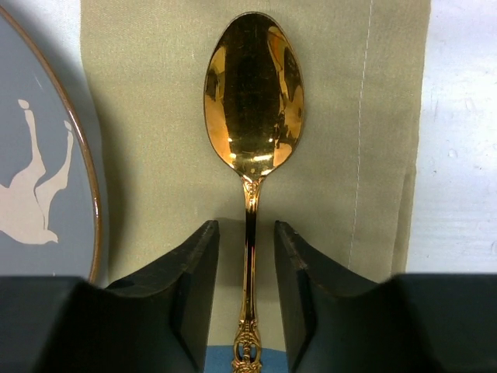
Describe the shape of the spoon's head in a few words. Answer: oval, tapering toward the handle
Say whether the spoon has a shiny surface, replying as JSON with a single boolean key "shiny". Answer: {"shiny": true}
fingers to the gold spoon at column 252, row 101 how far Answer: 0.060 meters
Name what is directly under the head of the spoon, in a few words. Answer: a tan, cloth-like sheet
